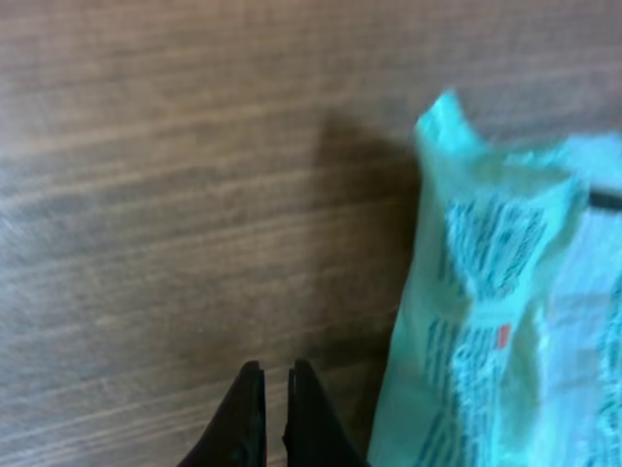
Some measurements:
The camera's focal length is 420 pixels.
### Checking: how far is the point at (170, 39) from my camera right now?
(A) 0.439 metres (B) 0.930 metres (C) 0.207 metres (D) 0.098 metres
D

### Checking: how far is the point at (61, 411) from my camera right now?
(A) 0.100 metres (B) 0.057 metres (C) 0.032 metres
A

### Checking: how far is the point at (213, 49) from my camera right now?
(A) 0.101 metres (B) 0.214 metres (C) 0.454 metres
A

### Checking: how far is the point at (93, 164) from my camera right now?
(A) 0.200 metres (B) 0.139 metres (C) 0.096 metres
C

